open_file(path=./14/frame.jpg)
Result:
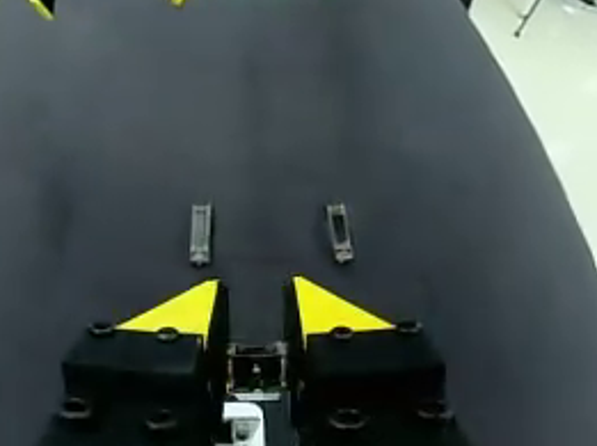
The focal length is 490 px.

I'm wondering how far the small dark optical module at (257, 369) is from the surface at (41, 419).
0.256 m
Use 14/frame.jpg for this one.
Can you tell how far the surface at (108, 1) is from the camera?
0.536 m
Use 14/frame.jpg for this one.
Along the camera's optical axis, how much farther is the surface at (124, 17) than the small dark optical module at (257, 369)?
0.404 m
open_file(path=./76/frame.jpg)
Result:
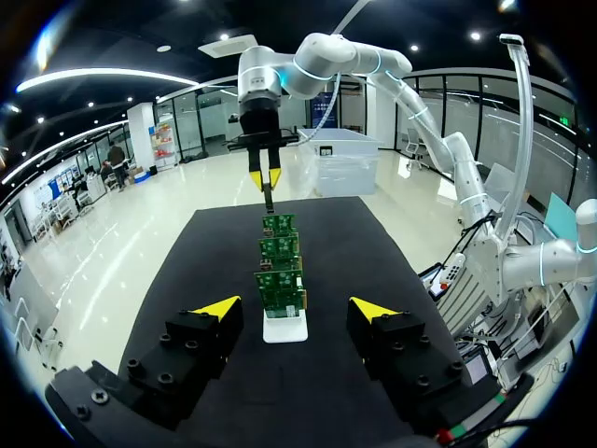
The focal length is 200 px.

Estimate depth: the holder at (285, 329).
0.324 m
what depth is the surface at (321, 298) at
0.389 m
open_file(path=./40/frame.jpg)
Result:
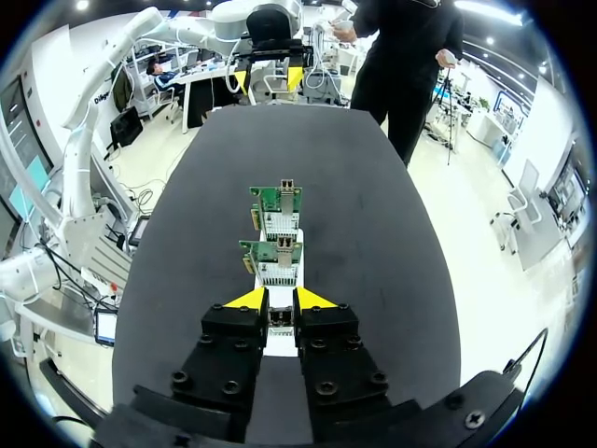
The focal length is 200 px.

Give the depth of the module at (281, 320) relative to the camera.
0.108 m
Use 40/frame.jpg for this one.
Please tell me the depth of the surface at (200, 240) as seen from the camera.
0.364 m
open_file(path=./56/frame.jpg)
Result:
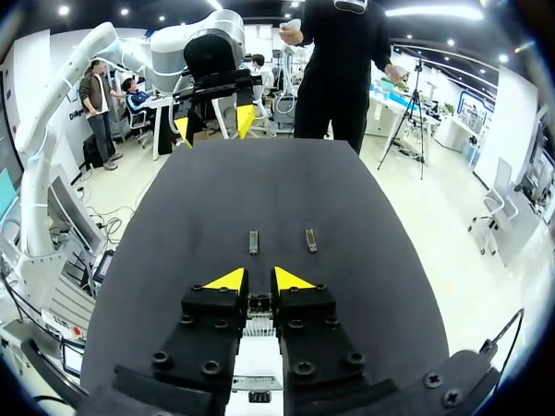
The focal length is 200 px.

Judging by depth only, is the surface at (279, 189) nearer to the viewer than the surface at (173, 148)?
Yep
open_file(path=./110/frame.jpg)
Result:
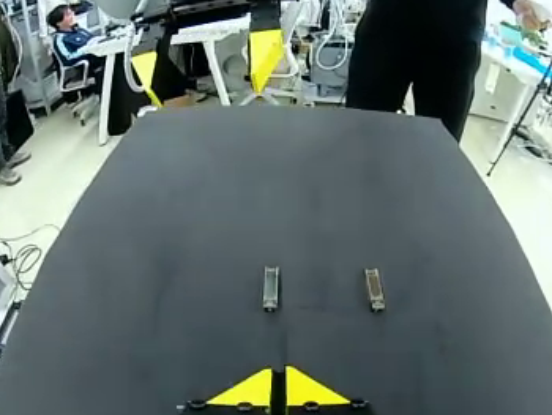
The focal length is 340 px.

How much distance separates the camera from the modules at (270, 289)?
0.341 m
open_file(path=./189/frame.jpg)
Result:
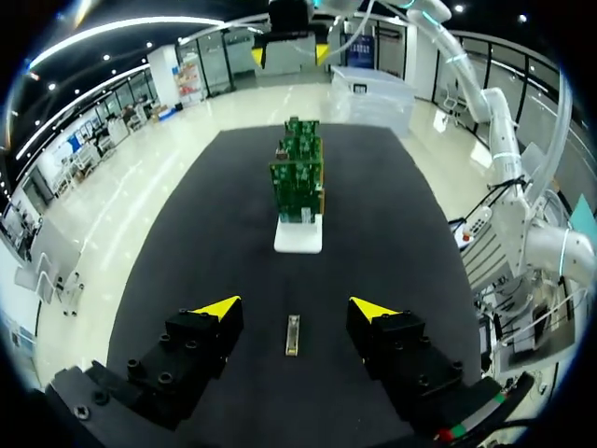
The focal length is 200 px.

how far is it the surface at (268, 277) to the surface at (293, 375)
0.154 m
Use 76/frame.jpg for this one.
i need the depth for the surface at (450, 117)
2.734 m
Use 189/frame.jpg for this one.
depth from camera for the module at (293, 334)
0.237 m
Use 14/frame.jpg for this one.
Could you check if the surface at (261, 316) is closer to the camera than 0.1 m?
Nope
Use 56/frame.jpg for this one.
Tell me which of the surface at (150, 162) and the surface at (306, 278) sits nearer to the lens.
The surface at (306, 278)
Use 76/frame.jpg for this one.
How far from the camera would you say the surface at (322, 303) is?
0.379 m
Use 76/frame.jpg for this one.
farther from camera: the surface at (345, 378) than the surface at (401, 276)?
Nope
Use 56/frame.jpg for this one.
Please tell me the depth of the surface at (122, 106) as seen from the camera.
2.290 m
